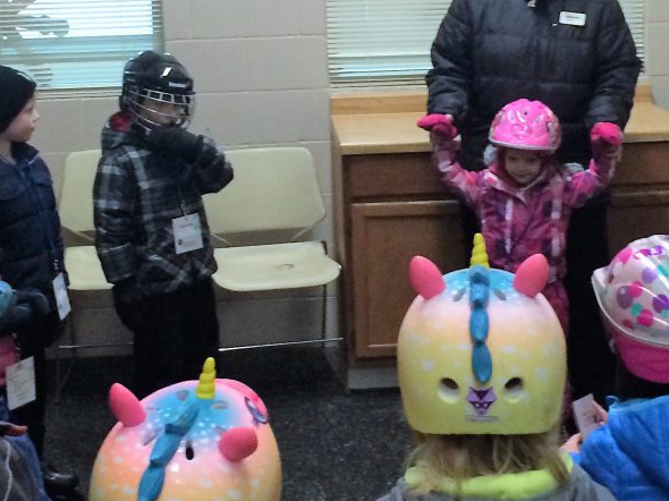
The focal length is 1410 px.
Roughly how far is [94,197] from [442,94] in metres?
1.30

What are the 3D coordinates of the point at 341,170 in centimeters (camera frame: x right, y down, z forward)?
(3, -29, 509)

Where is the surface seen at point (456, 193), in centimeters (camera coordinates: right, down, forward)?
(40, -19, 466)

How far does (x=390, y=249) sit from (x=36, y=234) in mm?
1543

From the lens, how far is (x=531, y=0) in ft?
15.6

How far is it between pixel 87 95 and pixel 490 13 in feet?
5.53

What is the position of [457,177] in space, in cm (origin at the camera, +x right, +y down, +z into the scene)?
(39, -23, 450)

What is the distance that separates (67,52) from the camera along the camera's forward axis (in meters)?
5.60

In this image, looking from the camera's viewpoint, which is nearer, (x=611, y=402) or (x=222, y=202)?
(x=611, y=402)

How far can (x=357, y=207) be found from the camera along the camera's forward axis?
5.05 metres

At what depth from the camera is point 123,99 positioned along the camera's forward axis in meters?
4.12

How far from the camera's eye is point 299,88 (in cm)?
560

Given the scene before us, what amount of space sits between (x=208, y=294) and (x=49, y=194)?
636mm

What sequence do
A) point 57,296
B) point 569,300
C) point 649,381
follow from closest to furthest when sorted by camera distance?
point 649,381
point 57,296
point 569,300

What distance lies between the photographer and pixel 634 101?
549cm

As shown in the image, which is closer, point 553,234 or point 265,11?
point 553,234

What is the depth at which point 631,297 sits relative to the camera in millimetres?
2016

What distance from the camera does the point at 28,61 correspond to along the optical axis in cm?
559

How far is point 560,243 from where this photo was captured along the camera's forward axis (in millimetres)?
4406

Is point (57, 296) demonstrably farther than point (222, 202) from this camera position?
No

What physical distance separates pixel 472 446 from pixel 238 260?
3.61m

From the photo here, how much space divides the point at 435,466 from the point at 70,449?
3091mm

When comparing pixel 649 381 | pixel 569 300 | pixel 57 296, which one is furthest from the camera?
pixel 569 300
